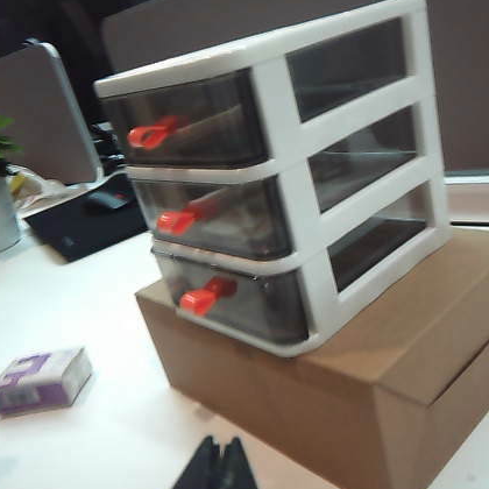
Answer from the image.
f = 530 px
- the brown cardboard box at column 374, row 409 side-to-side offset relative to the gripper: 2.2 in to the right
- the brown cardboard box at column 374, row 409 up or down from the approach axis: down
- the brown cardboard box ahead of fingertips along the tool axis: 4.8 in
